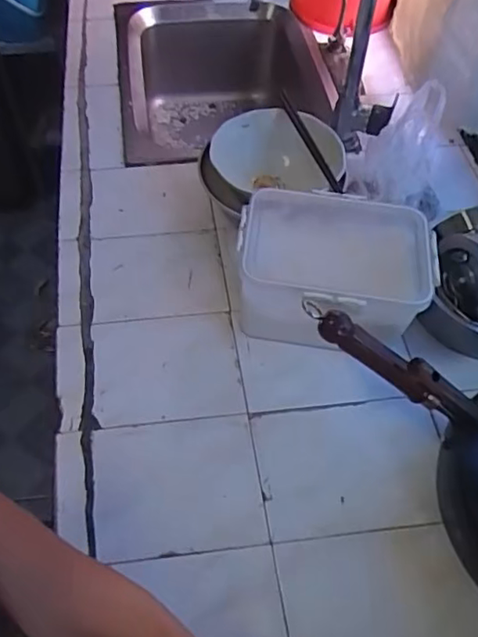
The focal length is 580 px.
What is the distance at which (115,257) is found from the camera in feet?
2.720

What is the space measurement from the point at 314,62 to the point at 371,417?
76.4 centimetres

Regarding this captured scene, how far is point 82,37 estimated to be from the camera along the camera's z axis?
1.103 m

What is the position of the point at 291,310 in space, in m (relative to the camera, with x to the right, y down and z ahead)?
(0.060, -0.010, 0.684)

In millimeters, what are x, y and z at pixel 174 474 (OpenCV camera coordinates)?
(-75, 176, 673)

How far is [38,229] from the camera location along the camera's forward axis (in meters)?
1.633

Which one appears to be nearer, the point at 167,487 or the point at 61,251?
the point at 167,487

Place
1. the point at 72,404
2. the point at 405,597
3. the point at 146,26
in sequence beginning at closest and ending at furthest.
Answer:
the point at 405,597 < the point at 72,404 < the point at 146,26

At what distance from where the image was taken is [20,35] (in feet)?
4.230

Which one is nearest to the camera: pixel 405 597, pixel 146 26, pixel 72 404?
pixel 405 597

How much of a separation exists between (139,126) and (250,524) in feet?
2.142

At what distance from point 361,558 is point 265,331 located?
28.5 cm

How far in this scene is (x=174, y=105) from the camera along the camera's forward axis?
1.285 meters

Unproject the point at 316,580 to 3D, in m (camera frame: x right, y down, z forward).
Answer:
(0.078, 0.270, 0.633)

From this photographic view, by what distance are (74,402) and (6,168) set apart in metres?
1.196

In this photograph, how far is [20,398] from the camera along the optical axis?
142.2cm

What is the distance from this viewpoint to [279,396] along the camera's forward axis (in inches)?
28.94

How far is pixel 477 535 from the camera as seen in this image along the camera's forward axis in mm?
671

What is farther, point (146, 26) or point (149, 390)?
point (146, 26)

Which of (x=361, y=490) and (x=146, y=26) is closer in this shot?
(x=361, y=490)

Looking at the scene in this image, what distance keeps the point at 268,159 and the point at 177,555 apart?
21.84 inches

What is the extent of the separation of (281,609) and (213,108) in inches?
40.88

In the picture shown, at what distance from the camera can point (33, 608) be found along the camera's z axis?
1.305 ft
